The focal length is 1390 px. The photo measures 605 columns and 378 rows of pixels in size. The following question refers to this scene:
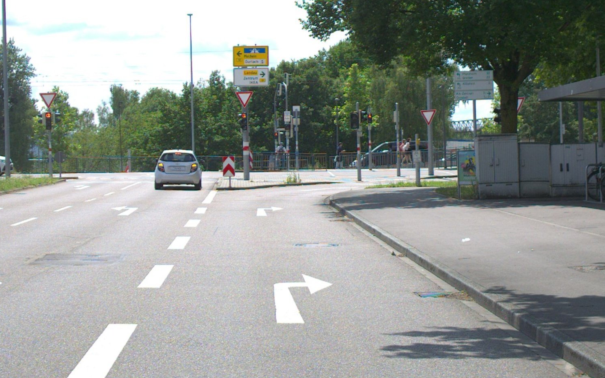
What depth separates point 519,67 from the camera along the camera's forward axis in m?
39.3

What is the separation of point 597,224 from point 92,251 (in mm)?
8639

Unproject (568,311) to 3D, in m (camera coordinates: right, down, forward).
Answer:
(2.33, 1.07, 12.25)

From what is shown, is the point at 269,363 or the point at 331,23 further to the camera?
the point at 331,23

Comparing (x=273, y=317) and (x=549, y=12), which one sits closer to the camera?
(x=273, y=317)

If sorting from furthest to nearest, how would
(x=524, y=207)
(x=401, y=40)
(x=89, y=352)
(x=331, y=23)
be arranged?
(x=331, y=23) → (x=401, y=40) → (x=524, y=207) → (x=89, y=352)

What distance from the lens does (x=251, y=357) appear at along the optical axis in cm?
1036

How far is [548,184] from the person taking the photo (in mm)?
35051

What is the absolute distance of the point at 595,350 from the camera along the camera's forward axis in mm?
10130

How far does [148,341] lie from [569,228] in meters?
13.2

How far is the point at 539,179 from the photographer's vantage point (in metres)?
35.0

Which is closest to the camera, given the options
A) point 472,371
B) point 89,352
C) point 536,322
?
point 472,371

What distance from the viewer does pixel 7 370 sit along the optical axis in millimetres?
9521

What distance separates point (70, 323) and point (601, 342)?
4.58 meters

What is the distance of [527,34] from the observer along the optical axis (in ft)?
114

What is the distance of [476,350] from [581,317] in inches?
61.1

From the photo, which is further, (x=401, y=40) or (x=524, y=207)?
(x=401, y=40)

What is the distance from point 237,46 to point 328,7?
23511mm

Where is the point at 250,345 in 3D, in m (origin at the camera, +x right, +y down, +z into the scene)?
(-0.41, 1.22, 10.90)

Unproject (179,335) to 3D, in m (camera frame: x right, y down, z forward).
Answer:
(-1.01, 1.19, 11.37)

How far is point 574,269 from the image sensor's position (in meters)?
16.0

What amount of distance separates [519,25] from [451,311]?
2327 cm

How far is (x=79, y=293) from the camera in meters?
14.8
